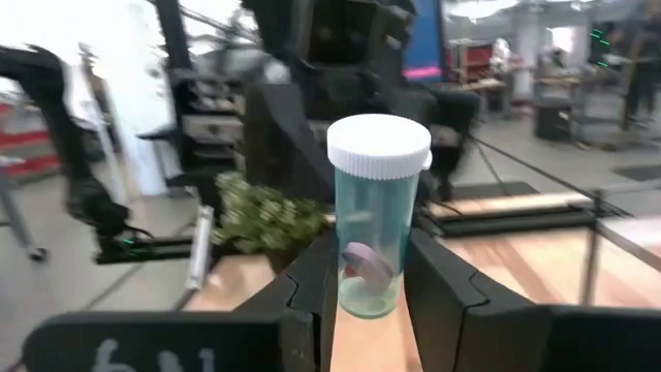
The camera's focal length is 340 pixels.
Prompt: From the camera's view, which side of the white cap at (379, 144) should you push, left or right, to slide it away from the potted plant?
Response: Left.

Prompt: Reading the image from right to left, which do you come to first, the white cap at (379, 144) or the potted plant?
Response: The white cap.

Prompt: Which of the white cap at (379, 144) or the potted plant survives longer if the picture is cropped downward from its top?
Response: The potted plant.

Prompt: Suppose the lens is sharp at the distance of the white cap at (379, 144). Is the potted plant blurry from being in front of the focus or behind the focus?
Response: Behind the focus.

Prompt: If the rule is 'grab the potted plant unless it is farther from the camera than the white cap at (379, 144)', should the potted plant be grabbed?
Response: No.

